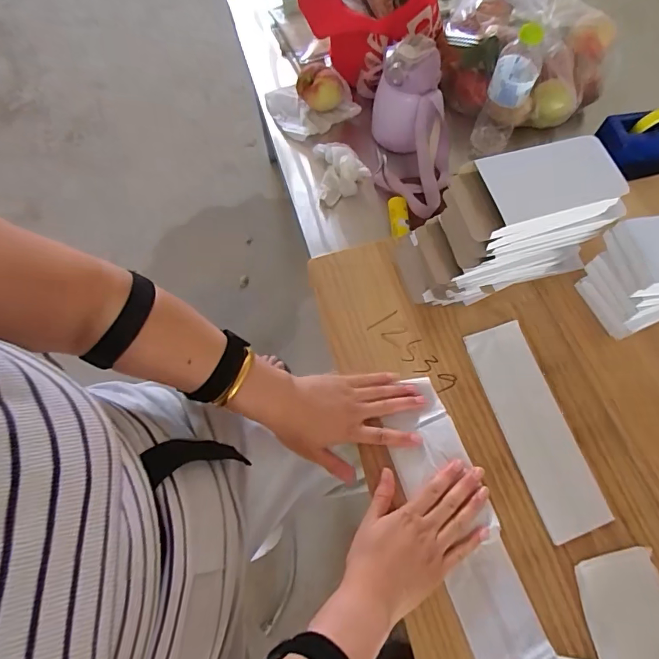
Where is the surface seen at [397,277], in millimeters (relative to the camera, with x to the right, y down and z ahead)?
(95, -74, 604)

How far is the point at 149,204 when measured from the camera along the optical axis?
1531 mm

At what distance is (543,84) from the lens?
704mm

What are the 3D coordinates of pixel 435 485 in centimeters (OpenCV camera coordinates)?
(11.9, 16.6, 50.4)

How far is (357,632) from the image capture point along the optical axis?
423 millimetres

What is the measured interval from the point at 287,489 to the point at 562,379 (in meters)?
0.364

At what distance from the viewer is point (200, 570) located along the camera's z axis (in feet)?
1.316

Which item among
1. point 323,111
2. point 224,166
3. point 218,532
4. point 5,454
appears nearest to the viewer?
point 5,454

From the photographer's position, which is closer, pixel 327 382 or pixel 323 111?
pixel 327 382

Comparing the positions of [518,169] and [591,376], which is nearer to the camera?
[518,169]

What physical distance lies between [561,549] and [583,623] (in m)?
0.066

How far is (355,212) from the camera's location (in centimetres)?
72.5

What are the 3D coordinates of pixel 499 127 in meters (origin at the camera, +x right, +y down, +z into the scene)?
(0.303, -0.360, 0.737)

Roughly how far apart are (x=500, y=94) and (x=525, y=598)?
65.1 cm

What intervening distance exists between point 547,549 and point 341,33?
87.0cm

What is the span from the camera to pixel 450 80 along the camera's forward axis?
0.784m

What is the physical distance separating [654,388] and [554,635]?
30.4cm

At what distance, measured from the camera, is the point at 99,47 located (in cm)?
156.0

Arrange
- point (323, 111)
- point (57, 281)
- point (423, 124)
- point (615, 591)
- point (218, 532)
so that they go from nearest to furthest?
point (57, 281)
point (218, 532)
point (615, 591)
point (423, 124)
point (323, 111)

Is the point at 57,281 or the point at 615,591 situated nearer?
the point at 57,281

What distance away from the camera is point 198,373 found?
1.425ft

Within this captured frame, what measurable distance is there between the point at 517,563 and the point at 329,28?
0.880 meters

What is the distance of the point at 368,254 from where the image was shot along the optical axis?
61.9 cm
